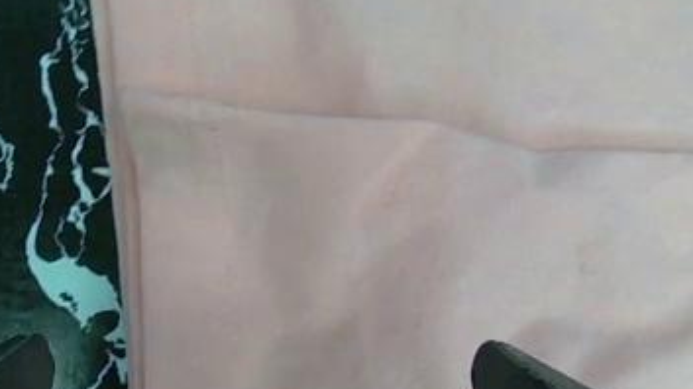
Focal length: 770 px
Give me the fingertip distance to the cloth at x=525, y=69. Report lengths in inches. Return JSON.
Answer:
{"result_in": 5.6}
